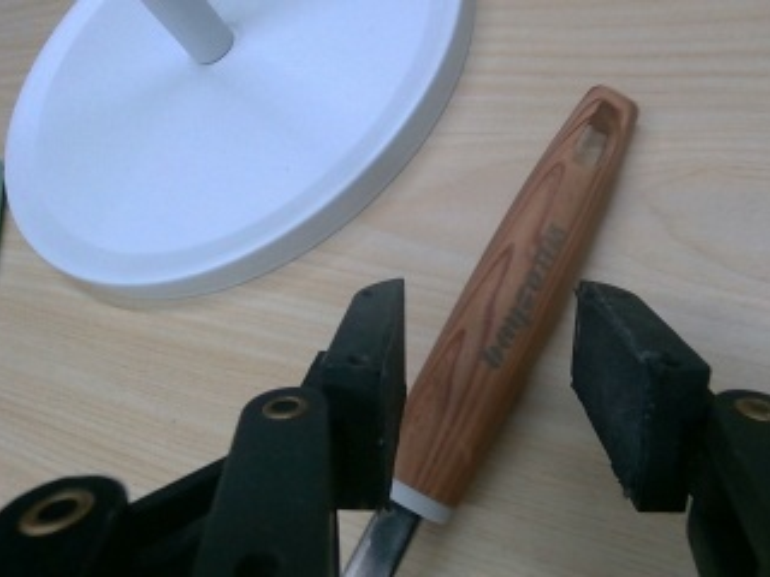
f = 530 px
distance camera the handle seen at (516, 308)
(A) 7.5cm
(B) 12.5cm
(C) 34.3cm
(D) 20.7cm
B
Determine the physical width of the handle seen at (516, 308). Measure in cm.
2.4cm
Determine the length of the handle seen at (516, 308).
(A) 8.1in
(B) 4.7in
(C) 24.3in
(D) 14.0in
B
